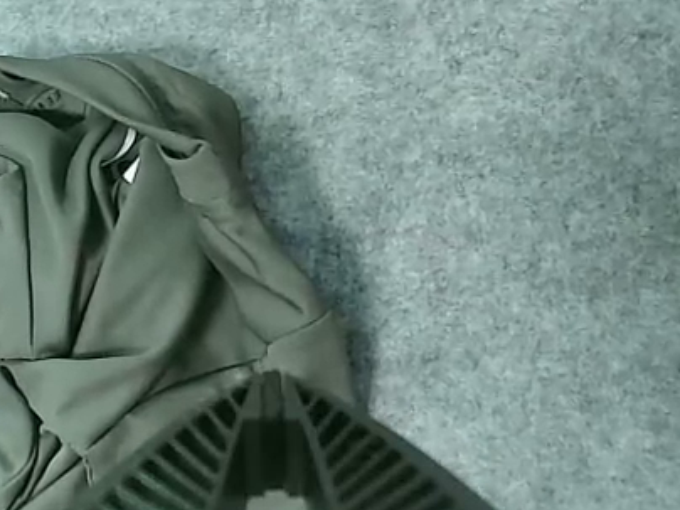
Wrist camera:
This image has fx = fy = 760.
Question: Give the depth of point x=66, y=174 relative to the camera. Round it.
Answer: 30 centimetres

Question: Give the depth of the crumpled olive shirt at x=96, y=266 relative to the camera. Round it.
Answer: 29 centimetres

Question: Give the depth of point x=229, y=150 relative to the camera. Round it.
Answer: 29 centimetres

Question: Give the depth of point x=101, y=34 relative to the camera. Round it.
Answer: 34 centimetres

Question: Give the depth of point x=478, y=228 relative to the camera. Round it.
Answer: 30 centimetres

Question: Give the depth of point x=542, y=63 relative to the camera. Round it.
Answer: 30 centimetres

Question: distance from camera to point x=281, y=7? Round it.
Answer: 32 centimetres

